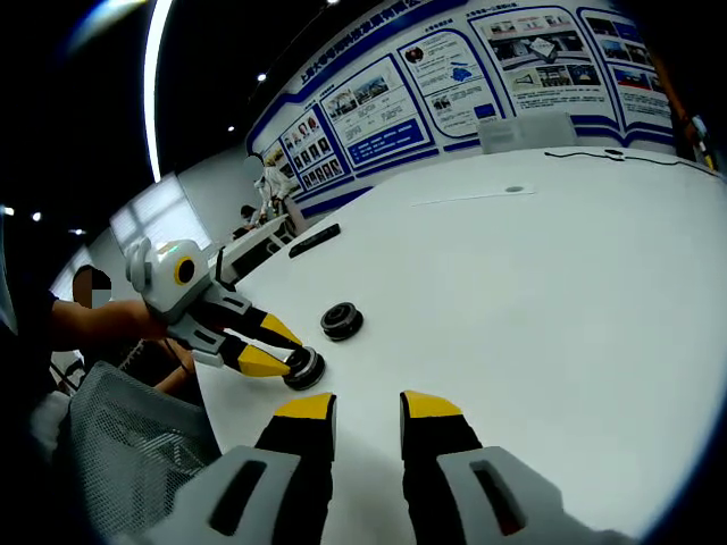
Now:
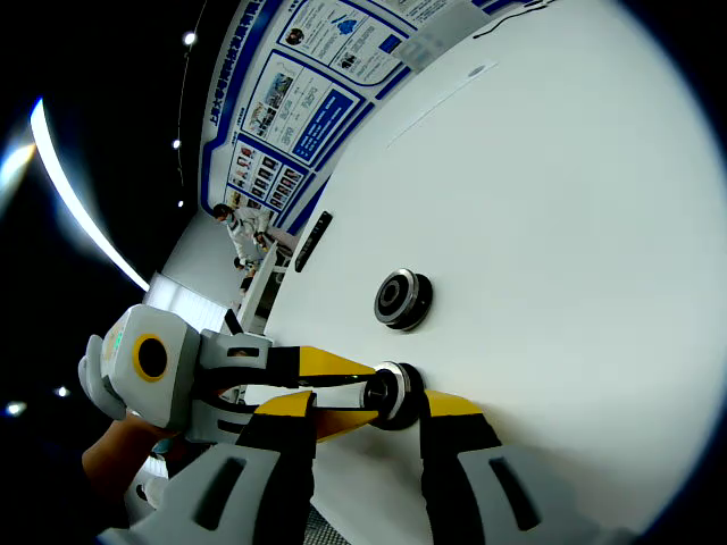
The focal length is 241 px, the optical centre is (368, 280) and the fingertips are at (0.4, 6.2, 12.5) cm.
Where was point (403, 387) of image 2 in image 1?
[310, 365]
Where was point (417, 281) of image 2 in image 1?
[354, 314]
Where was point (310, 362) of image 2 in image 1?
[268, 321]
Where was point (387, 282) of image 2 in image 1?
[339, 305]
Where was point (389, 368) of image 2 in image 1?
[309, 351]
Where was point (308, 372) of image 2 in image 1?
[264, 326]
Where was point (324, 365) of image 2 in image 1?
[275, 326]
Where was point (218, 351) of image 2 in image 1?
[218, 295]
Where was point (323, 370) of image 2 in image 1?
[273, 328]
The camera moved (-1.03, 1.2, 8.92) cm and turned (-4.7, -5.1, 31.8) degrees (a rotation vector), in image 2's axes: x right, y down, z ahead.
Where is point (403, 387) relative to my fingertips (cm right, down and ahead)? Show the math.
Match in image 1: (310, 365)
Lens distortion: too large to triangulate
Depth: about 12.2 cm
Right of the camera: about 2.0 cm
Down from the camera: about 5.9 cm
Offset = (right, down, depth) - fingertips = (2.0, 5.9, 12.2) - (0.4, 6.2, 12.5) = (1.6, -0.3, -0.3) cm
Between the fingers? yes
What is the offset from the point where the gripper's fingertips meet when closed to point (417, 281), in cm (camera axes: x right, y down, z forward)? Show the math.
Match in image 1: (354, 314)
Lens distortion: small
Corrected for the turn = (354, 314) rotated by (4.7, 5.1, -31.8) degrees = (389, 292)
Shift in x = 389 - 417 = -28 px
Pixels from centre = 389 - 368 = 21 px
Depth = (focal length * move right - pixels from centre * move ahead) / shift = (241 * (-1.03) - 21 * 8.92) / (-28) = (-248.23 - 187.32) / (-28) = -435.55 / (-28) = 15.6 cm
Right of the camera = (x - centre x) * depth / focal length = (417 - 368) * 15.6 / 241 = 3.2 cm
Down from the camera = (y - centre y) * depth / focal length = (281 - 280) * 15.6 / 241 = 0.1 cm
Offset = (right, down, depth) - fingertips = (3.2, 0.1, 15.6) - (0.4, 6.2, 12.5) = (2.8, -6.1, 3.1) cm
Between the fingers? no
